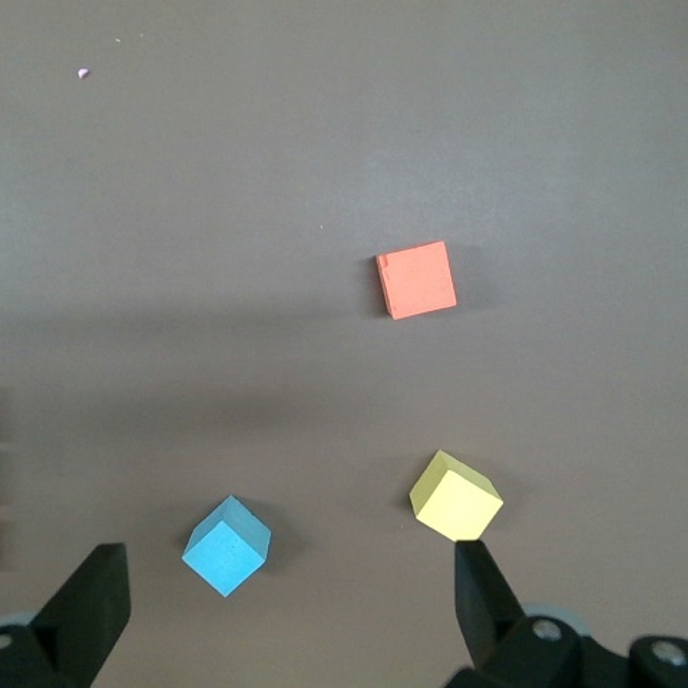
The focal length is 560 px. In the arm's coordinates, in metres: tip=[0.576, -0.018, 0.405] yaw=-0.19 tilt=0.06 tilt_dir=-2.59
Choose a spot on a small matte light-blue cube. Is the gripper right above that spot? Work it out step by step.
Small matte light-blue cube: at (230, 543)
Spot straight below the gripper: (332, 342)
Error right in the picture ≈ -0.101 m
Error up in the picture ≈ -0.190 m
Picture right, in the arm's axes = (cos(yaw), sin(yaw)) = (cos(-0.19), sin(-0.19)) = (0.982, -0.189)
Picture up, in the arm's axes = (-sin(yaw), cos(yaw)) = (0.189, 0.982)
Move = error right · picture right + error up · picture up = -0.101 · (0.982, -0.189) + (-0.190) · (0.189, 0.982) = (-0.135, -0.167) m
Target = tip + move = (0.576, -0.018) + (-0.135, -0.167) = (0.441, -0.185) m
Distance to move = √((-0.135)² + (-0.167)²) = 0.215 m
Lined up (within 0.02 m)? 0.215 ≥ 0.02, so no
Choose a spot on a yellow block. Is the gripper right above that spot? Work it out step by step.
Yellow block: at (456, 500)
Spot straight below the gripper: (332, 342)
Error right in the picture ≈ 0.120 m
Error up in the picture ≈ -0.146 m
Picture right, in the arm's axes = (cos(yaw), sin(yaw)) = (cos(-0.19), sin(-0.19)) = (0.982, -0.189)
Picture up, in the arm's axes = (-sin(yaw), cos(yaw)) = (0.189, 0.982)
Move = error right · picture right + error up · picture up = 0.120 · (0.982, -0.189) + (-0.146) · (0.189, 0.982) = (0.090, -0.166) m
Target = tip + move = (0.576, -0.018) + (0.090, -0.166) = (0.666, -0.184) m
Distance to move = √(0.090² + (-0.166)²) = 0.189 m
Lined up (within 0.02 m)? 0.189 ≥ 0.02, so no
